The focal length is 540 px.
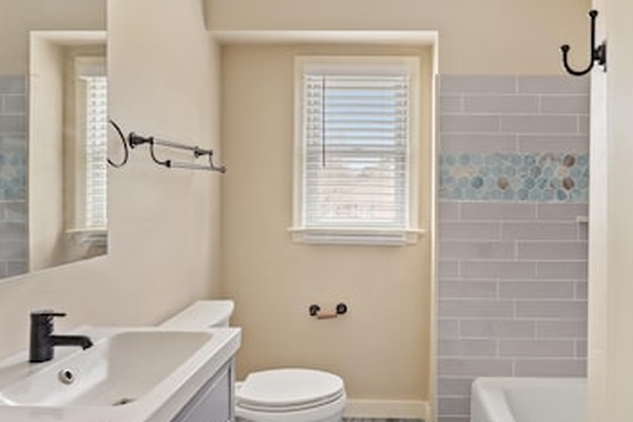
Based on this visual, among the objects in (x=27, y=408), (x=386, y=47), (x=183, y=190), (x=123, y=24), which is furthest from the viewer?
(x=386, y=47)

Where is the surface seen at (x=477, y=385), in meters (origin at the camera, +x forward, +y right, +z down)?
(2.70, 0.81, 0.87)

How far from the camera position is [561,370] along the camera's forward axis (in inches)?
109

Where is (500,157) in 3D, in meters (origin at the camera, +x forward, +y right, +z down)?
(2.77, 0.98, -0.28)

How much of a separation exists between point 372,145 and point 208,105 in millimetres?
947

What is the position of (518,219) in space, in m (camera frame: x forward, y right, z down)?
(2.77, 1.07, 0.04)

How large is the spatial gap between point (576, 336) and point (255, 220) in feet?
6.18

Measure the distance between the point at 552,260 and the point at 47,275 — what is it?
230 centimetres

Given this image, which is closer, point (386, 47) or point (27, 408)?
point (27, 408)

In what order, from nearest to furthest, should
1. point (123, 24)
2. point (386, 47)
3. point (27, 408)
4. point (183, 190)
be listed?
point (27, 408)
point (123, 24)
point (183, 190)
point (386, 47)

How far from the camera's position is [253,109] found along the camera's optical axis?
3222mm

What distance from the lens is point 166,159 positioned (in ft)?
7.83

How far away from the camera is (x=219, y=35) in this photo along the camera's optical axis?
2.98 meters

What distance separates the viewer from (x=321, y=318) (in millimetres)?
3196

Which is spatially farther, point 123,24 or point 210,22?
point 210,22

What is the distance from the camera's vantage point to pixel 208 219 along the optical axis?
3.00 metres

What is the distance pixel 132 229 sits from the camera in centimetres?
209

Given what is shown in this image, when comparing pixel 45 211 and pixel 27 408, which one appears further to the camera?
pixel 45 211

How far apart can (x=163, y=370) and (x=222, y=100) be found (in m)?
1.92

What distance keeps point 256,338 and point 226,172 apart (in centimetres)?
99

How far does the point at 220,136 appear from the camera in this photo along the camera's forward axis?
3.21 metres

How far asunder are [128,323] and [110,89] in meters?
0.84

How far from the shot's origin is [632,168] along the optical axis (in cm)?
69
